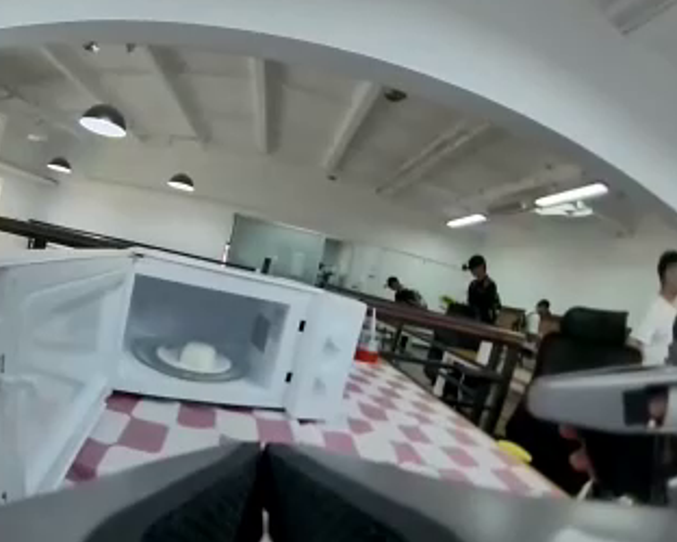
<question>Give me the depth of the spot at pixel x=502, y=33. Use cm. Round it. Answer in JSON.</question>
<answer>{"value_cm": 173}</answer>
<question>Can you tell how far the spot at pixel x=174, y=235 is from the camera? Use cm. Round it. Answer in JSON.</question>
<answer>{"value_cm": 465}</answer>
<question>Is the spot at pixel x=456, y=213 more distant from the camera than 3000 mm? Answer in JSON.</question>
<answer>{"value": true}</answer>
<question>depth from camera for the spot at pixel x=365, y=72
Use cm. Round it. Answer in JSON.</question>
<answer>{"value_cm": 168}</answer>
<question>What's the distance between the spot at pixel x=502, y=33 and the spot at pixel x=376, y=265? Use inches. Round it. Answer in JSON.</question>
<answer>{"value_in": 156}</answer>
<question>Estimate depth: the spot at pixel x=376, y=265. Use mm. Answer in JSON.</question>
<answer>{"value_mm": 5436}</answer>
